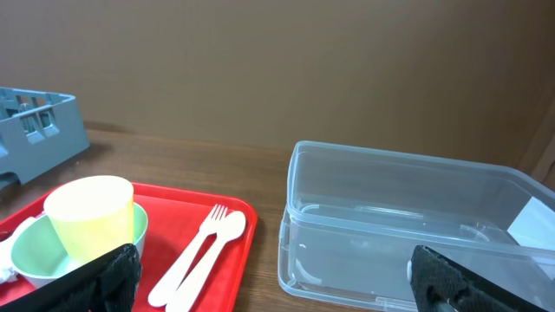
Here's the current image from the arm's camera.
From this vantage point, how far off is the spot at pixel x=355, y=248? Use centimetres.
approximately 27cm
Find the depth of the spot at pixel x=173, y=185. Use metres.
approximately 0.46m
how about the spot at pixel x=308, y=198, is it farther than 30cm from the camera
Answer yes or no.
yes
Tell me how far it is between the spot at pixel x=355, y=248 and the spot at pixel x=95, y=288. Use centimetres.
approximately 23cm
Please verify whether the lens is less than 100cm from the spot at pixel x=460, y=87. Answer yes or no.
yes
